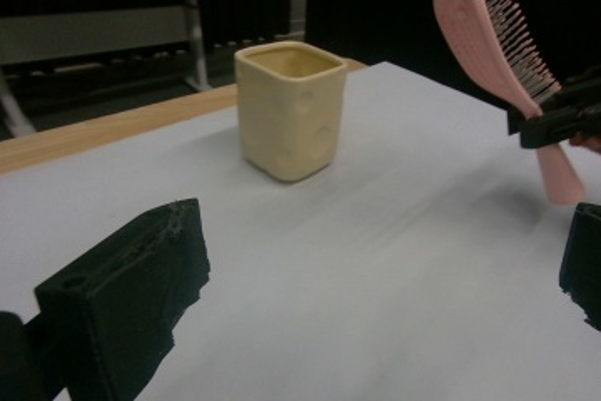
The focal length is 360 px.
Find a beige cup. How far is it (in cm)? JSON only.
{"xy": [286, 147], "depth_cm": 33.0}
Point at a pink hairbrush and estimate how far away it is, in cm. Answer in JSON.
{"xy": [483, 24], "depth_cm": 22.7}
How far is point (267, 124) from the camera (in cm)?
32.3
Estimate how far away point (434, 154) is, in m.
0.445
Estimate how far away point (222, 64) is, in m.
2.095
